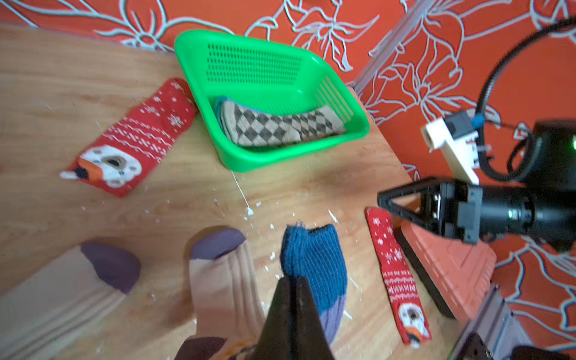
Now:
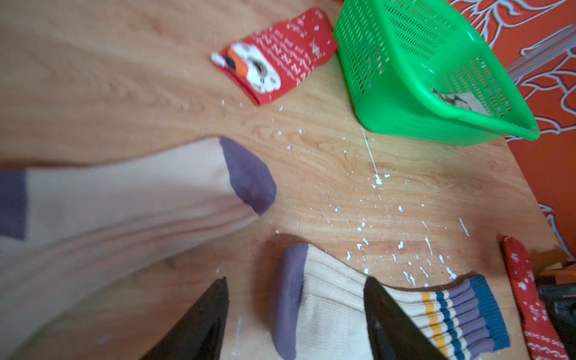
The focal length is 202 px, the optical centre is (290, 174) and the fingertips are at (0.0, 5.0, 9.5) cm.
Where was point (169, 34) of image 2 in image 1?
[13, 167]
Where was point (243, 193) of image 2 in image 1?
[111, 281]
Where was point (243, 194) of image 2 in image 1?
[112, 282]
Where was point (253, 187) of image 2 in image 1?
[119, 274]
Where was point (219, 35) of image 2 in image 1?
[70, 145]
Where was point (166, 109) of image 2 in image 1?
[23, 238]
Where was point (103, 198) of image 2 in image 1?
out of view
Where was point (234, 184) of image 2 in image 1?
[102, 277]
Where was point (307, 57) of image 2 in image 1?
[165, 133]
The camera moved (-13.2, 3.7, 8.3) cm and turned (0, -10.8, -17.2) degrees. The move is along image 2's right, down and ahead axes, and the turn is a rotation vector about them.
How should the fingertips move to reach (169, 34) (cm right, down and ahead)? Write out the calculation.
Same point in image 1: (13, 167)
Lens distortion: small, but non-square pixels can throw off triangulation
Depth ≈ 20.3 cm
Right of the camera ≈ -12.2 cm
Down from the camera ≈ -13.1 cm
From the fingertips = (right, down, depth) - fingertips = (-12.2, -13.1, 20.3) - (0.0, 5.0, 9.5) = (-12.2, -18.1, 10.8) cm
Between the fingers? no
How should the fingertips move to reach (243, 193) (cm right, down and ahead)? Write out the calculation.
Same point in image 1: (111, 281)
Lens distortion: small
With the camera's turn undone = (111, 281) rotated by (0, 10.8, 17.2) degrees = (150, 222)
Shift in x = 150 - 243 = -93 px
Pixels from centre = 150 - 290 = -140 px
Depth = (focal length · move right - pixels from centre · move ahead) / shift = (202 · (-13.2) - (-140) · 8.3) / (-93) = (-2666.4 - (-1162)) / (-93) = -1504.4 / (-93) = 16.2 cm
Right of the camera = (x - centre x) · depth / focal length = (243 - 290) · 16.2 / 202 = -3.8 cm
Down from the camera = (y - centre y) · depth / focal length = (193 - 174) · 16.2 / 202 = 1.5 cm
From the fingertips = (right, down, depth) - fingertips = (-3.8, 1.5, 16.2) - (0.0, 5.0, 9.5) = (-3.8, -3.5, 6.7) cm
Between the fingers? no
